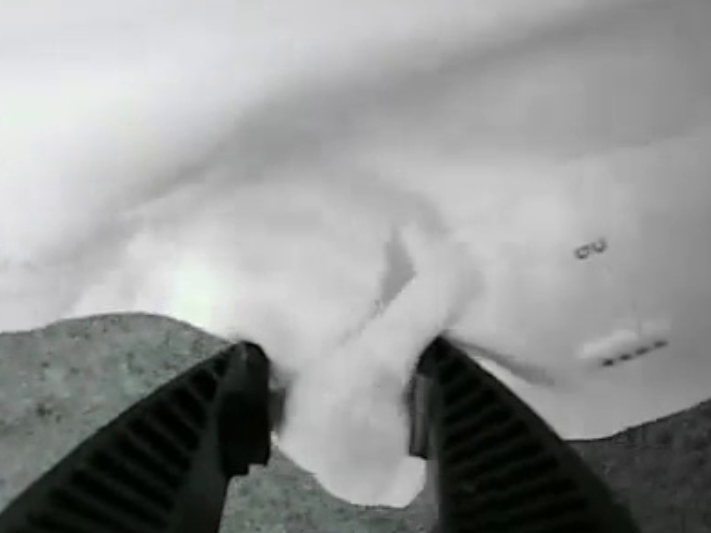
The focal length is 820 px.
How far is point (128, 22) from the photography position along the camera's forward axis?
11.9 cm

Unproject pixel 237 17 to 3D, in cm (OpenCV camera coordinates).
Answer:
(-1.7, -3.6, 11.9)

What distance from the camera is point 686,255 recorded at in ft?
0.45

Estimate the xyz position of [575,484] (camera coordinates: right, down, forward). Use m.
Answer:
(0.025, 0.025, 0.097)

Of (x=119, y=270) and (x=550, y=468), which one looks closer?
(x=550, y=468)

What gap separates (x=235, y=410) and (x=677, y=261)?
0.244 feet

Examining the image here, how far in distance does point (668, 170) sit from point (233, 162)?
0.07 m

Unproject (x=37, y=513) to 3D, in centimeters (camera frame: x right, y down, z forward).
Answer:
(-3.5, 2.7, 9.0)

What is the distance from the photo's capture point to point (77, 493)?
9.4 centimetres

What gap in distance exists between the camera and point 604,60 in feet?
0.41

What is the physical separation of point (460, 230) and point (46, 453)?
9.7cm

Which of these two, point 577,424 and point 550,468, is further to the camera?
point 577,424

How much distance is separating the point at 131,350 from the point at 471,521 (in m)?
0.09

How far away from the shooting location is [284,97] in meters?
0.12

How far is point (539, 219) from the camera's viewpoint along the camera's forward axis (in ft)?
0.44

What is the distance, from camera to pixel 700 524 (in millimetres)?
176

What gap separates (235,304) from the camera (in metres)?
0.14

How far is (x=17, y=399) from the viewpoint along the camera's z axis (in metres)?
0.16

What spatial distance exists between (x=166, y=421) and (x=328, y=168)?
46mm

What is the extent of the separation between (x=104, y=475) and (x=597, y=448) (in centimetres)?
10.3
